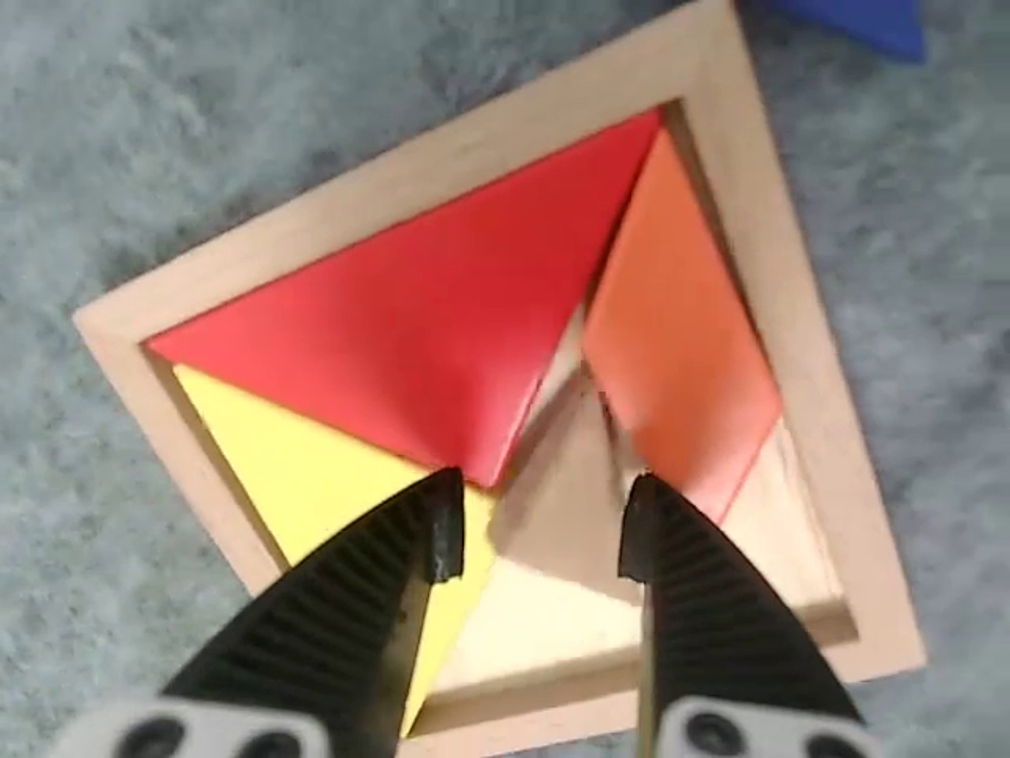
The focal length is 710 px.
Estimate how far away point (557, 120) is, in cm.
10.2
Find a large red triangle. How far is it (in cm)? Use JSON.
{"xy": [418, 349], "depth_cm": 11.9}
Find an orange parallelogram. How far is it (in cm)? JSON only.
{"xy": [679, 356], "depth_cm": 11.3}
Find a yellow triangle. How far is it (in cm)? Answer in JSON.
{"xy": [308, 476], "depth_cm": 13.9}
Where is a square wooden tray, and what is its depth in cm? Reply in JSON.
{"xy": [789, 316], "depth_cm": 11.0}
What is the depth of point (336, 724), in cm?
7.8
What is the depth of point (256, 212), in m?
0.127
